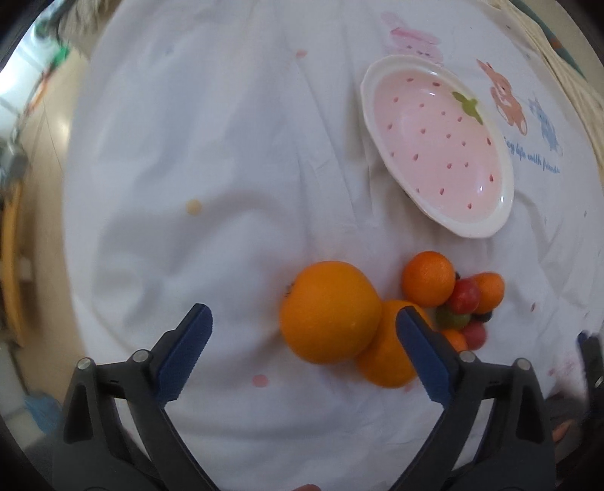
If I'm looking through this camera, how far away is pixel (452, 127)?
7.7 inches.
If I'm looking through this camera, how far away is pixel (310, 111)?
6.3 inches.
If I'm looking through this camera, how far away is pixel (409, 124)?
7.4 inches.
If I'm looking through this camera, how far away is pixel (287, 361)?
5.6 inches.
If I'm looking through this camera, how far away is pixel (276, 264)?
5.8 inches.
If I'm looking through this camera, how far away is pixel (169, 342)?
2.9 inches.
